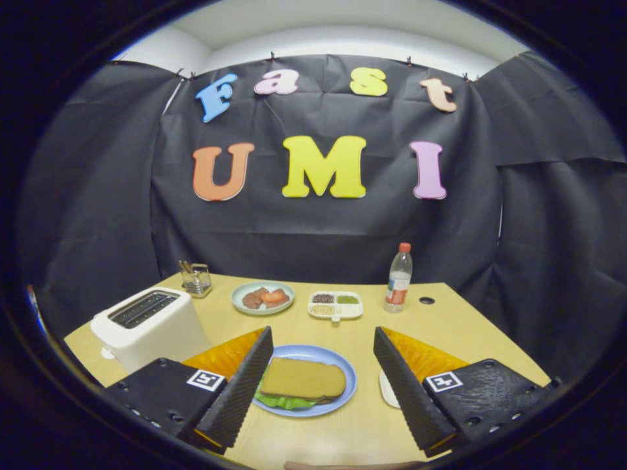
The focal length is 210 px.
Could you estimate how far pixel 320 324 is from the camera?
0.51 meters

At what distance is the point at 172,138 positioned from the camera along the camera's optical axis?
2.667 ft

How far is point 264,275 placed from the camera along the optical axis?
0.91 metres

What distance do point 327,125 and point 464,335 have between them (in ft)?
3.35

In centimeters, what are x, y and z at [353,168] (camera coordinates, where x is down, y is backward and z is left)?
(-32.5, -84.4, -16.6)

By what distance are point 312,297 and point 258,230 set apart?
0.42 metres

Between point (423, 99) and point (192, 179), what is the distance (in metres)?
1.23

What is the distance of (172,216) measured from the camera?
0.86 metres

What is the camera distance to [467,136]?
0.72 meters

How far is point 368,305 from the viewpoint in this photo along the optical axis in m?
0.61

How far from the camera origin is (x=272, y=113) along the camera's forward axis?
0.82 meters

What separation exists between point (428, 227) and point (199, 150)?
117.5cm

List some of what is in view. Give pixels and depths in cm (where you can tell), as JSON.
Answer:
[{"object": "blue plate", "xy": [345, 369]}, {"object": "clear bottle", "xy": [398, 279]}, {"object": "white tray", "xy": [386, 390], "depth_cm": 24.9}, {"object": "white toaster", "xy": [148, 326]}, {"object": "small wire holder", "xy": [194, 279]}, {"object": "pale green plate", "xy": [243, 303], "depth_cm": 57.0}]

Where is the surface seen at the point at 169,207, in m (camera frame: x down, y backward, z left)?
(-0.156, -0.848, 0.715)

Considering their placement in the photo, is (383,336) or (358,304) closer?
(383,336)

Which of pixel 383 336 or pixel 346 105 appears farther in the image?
pixel 346 105

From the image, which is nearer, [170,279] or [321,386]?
[321,386]

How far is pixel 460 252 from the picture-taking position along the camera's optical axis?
821mm
